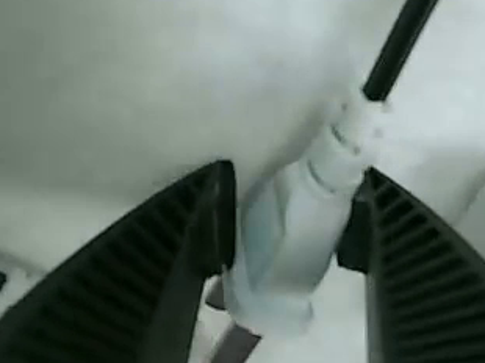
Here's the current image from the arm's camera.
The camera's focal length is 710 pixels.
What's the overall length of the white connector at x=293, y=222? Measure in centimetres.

4.1 centimetres

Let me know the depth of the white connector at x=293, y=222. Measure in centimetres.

11.0 centimetres

